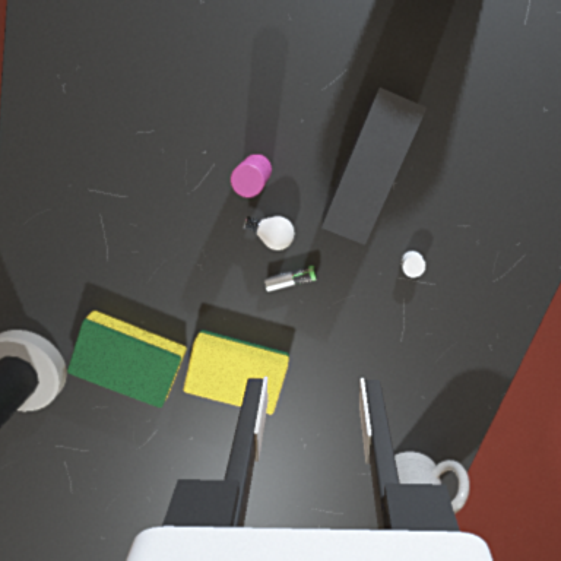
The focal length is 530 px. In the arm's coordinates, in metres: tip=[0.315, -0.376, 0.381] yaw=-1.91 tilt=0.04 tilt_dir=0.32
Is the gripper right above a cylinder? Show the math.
Cylinder: pixel (252, 176)
Going straight down, the gripper lands at: (325, 202)
Gap right in the image ~ -0.061 m
Gap up in the image ~ 0.034 m
Image right, in the arm's axes = (cos(yaw), sin(yaw)) = (cos(-1.91), sin(-1.91)) = (-0.333, -0.943)
Image up, in the arm's axes = (-sin(yaw), cos(yaw)) = (0.943, -0.333)
Move = gap right * image right + gap up * image up = -0.061 * (-0.333, -0.943) + 0.034 * (0.943, -0.333) = (0.052, 0.046) m
Target = tip + move = (0.315, -0.376) + (0.052, 0.046) = (0.367, -0.330) m
Distance to move = sqrt(0.052**2 + 0.046**2) = 0.069 m
Lined up (within 0.02 m)? 0.069 >= 0.02, so no
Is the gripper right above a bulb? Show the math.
Bulb: pixel (272, 231)
Going straight down, the gripper lands at: (325, 202)
Gap right in the image ~ -0.047 m
Gap up in the image ~ -0.022 m
Image right, in the arm's axes = (cos(yaw), sin(yaw)) = (cos(-1.91), sin(-1.91)) = (-0.333, -0.943)
Image up, in the arm's axes = (-sin(yaw), cos(yaw)) = (0.943, -0.333)
Move = gap right * image right + gap up * image up = -0.047 * (-0.333, -0.943) + (-0.022) * (0.943, -0.333) = (-0.005, 0.052) m
Target = tip + move = (0.315, -0.376) + (-0.005, 0.052) = (0.310, -0.324) m
Distance to move = sqrt((-0.005)**2 + 0.052**2) = 0.052 m
Lined up (within 0.02 m)? 0.052 >= 0.02, so no
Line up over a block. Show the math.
Block: pixel (371, 164)
Going straight down, the gripper lands at: (325, 202)
Gap right in the image ~ 0.038 m
Gap up in the image ~ 0.044 m
Image right, in the arm's axes = (cos(yaw), sin(yaw)) = (cos(-1.91), sin(-1.91)) = (-0.333, -0.943)
Image up, in the arm's axes = (-sin(yaw), cos(yaw)) = (0.943, -0.333)
Move = gap right * image right + gap up * image up = 0.038 * (-0.333, -0.943) + 0.044 * (0.943, -0.333) = (0.029, -0.050) m
Target = tip + move = (0.315, -0.376) + (0.029, -0.050) = (0.344, -0.426) m
Distance to move = sqrt(0.029**2 + (-0.050)**2) = 0.058 m
Lined up to begin with (within 0.02 m)? 0.058 >= 0.02, so no
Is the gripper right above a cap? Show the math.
Cap: pixel (412, 263)
Going straight down, the gripper lands at: (325, 202)
Gap right in the image ~ 0.086 m
Gap up in the image ~ -0.054 m
Image right, in the arm's axes = (cos(yaw), sin(yaw)) = (cos(-1.91), sin(-1.91)) = (-0.333, -0.943)
Image up, in the arm's axes = (-sin(yaw), cos(yaw)) = (0.943, -0.333)
Move = gap right * image right + gap up * image up = 0.086 * (-0.333, -0.943) + (-0.054) * (0.943, -0.333) = (-0.080, -0.063) m
Target = tip + move = (0.315, -0.376) + (-0.080, -0.063) = (0.235, -0.439) m
Distance to move = sqrt((-0.080)**2 + (-0.063)**2) = 0.102 m
Lined up (within 0.02 m)? 0.102 >= 0.02, so no
